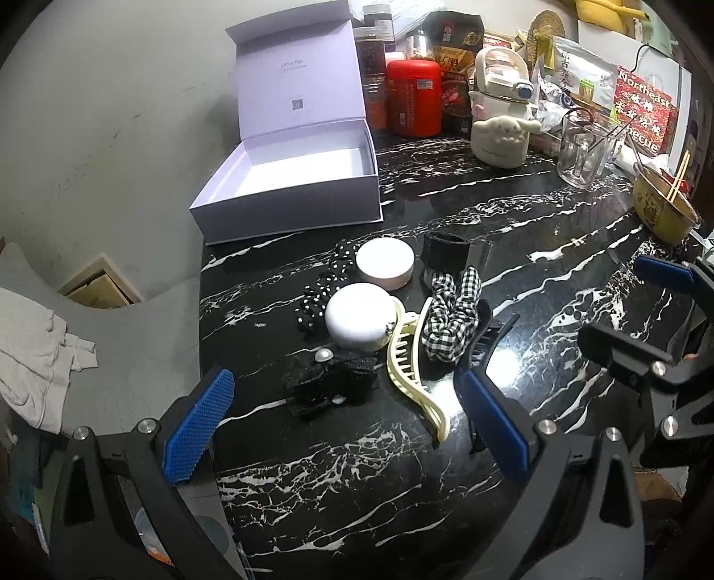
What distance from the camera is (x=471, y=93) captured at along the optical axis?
0.310m

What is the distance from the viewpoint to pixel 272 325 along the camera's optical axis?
0.231 m

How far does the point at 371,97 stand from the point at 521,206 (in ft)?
1.092

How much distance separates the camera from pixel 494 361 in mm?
181

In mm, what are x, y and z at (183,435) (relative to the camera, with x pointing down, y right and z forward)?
(46, -51, 64)

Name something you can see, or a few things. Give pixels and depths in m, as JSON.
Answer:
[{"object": "open lavender box", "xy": [286, 188], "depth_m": 0.266}]

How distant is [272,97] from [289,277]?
1.160 feet

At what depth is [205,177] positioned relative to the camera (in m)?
0.574

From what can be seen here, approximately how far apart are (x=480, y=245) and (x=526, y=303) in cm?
8.1

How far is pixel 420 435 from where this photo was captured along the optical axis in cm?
15.7

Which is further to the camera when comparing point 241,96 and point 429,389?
point 241,96

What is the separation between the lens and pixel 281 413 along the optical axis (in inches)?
7.05

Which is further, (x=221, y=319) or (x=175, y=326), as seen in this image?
(x=175, y=326)

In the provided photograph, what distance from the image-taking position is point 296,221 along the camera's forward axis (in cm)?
30.0

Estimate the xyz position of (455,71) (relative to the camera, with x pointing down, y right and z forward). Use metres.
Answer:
(-0.405, 0.203, 0.371)

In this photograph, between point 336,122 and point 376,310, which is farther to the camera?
point 336,122

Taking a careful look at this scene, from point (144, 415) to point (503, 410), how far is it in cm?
68.3

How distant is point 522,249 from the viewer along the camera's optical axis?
0.813 ft
